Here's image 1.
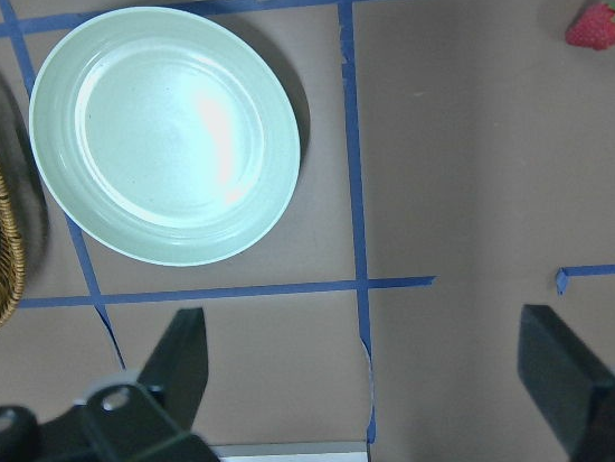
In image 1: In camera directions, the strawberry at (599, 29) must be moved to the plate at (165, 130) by 30 cm left, 6 cm down and 6 cm forward.
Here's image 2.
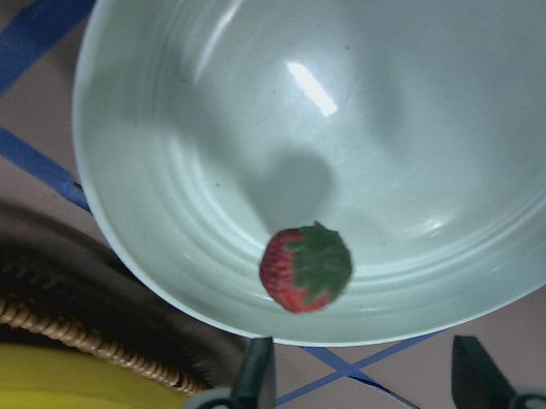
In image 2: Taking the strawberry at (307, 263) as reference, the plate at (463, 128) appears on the right side in the photo.
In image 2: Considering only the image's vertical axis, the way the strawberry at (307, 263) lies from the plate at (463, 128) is down.
